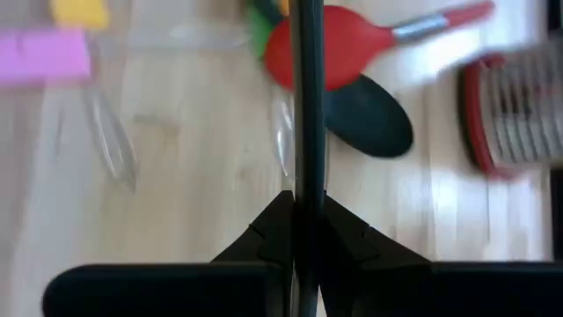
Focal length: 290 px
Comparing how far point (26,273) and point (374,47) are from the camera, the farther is point (374,47).
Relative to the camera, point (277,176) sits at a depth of 25.2 cm.
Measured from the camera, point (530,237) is 37.7 cm away.
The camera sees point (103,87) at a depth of 20.6 cm.
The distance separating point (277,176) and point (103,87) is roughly 15.0 cm.
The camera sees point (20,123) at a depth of 18.8 cm.
